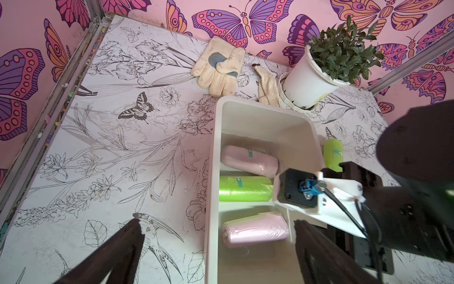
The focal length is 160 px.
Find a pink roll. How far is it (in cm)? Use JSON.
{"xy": [254, 162], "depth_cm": 36.8}
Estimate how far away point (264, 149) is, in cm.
41.6
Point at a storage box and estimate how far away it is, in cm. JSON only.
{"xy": [253, 125], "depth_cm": 35.7}
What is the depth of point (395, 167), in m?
0.115
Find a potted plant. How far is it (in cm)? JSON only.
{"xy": [338, 57], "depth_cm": 39.5}
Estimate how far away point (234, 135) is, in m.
0.389
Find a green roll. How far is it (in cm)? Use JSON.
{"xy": [238, 188], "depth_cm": 33.2}
